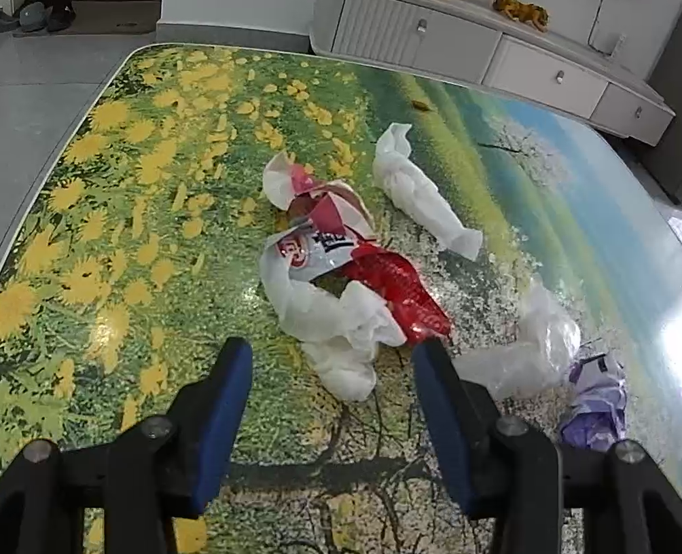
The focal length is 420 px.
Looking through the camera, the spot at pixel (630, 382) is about 8.4 inches away.
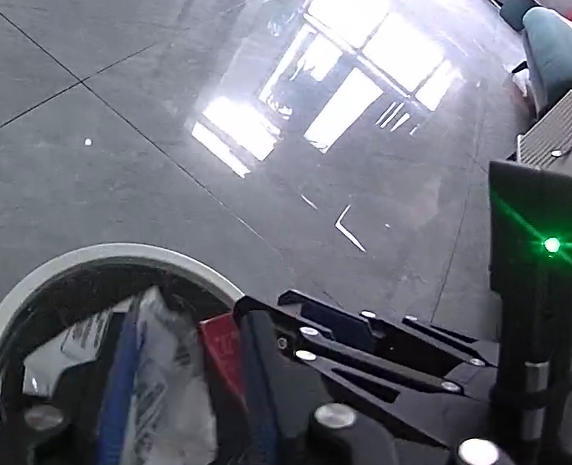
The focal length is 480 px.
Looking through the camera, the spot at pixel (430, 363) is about 8.1 inches away.
